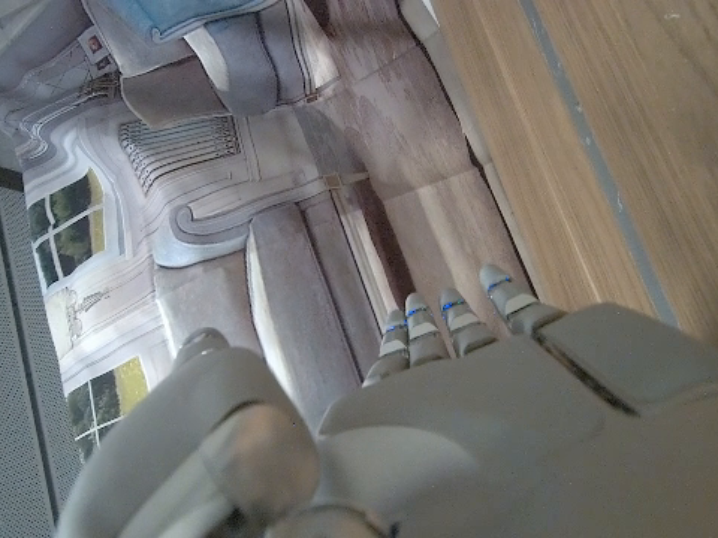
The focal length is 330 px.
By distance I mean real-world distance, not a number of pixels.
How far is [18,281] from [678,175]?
5.637ft

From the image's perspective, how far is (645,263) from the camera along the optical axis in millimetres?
229

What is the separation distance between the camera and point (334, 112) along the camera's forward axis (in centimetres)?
59.5

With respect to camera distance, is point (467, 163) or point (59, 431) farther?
point (59, 431)

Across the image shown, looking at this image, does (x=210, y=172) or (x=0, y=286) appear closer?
(x=210, y=172)

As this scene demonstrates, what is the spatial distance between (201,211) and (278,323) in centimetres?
20.2

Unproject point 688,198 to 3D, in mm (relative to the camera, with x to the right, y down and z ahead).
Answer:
(178, -35, 174)

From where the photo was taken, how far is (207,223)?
1.686 ft

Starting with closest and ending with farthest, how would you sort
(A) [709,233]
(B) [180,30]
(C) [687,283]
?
(A) [709,233]
(C) [687,283]
(B) [180,30]

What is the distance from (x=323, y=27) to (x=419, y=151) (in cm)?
27.1

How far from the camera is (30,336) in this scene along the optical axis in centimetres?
117.6

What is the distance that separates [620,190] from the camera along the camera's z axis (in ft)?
0.76

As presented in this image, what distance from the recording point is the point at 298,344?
0.47 meters

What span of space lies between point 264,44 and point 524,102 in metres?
0.48

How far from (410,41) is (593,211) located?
0.45 m

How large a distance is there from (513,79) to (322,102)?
358 mm

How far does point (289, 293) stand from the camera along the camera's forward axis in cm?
48.1

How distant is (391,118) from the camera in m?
0.56

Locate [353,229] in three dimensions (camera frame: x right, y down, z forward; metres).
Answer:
(-0.007, -0.052, 0.489)

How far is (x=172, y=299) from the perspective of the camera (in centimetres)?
51.5

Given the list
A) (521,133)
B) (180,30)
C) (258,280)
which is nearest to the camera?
(521,133)

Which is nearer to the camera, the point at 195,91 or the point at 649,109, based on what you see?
the point at 649,109

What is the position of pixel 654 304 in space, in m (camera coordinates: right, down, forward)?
(0.214, 0.024, 0.232)
